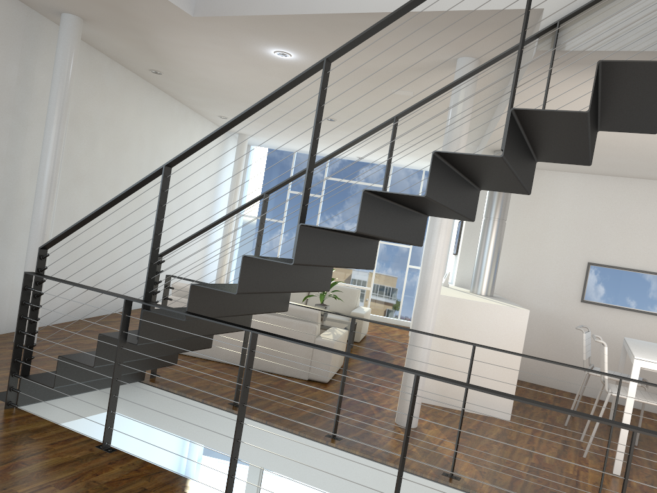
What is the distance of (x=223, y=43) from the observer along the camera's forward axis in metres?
4.16

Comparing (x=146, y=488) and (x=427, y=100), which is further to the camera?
(x=427, y=100)

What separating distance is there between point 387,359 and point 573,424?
1.93 m

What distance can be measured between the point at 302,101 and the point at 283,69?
98 centimetres

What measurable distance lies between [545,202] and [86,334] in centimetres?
459

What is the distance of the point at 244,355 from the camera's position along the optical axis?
11.7 ft

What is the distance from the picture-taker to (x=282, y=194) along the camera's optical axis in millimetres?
9097

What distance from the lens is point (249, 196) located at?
9181 millimetres

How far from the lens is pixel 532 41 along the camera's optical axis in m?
3.01

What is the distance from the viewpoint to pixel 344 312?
7043 mm

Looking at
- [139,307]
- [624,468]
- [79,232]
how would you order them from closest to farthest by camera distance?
1. [624,468]
2. [79,232]
3. [139,307]

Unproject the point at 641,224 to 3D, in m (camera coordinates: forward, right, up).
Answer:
(5.52, 3.04, 0.36)

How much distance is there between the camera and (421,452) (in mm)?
3263

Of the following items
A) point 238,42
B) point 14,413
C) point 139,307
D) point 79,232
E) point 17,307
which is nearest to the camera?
point 14,413

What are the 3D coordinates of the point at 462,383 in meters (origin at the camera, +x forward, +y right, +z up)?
(1.94, 0.46, -0.42)

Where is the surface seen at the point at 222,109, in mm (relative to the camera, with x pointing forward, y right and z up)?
(6575, -1220, 1756)

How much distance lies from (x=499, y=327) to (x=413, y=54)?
6.79ft

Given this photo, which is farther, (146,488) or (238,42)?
(238,42)

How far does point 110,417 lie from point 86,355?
44cm

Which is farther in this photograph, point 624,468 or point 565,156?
point 624,468

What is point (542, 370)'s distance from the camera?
585cm

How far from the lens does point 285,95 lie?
541cm

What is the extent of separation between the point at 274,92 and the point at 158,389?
2247 millimetres
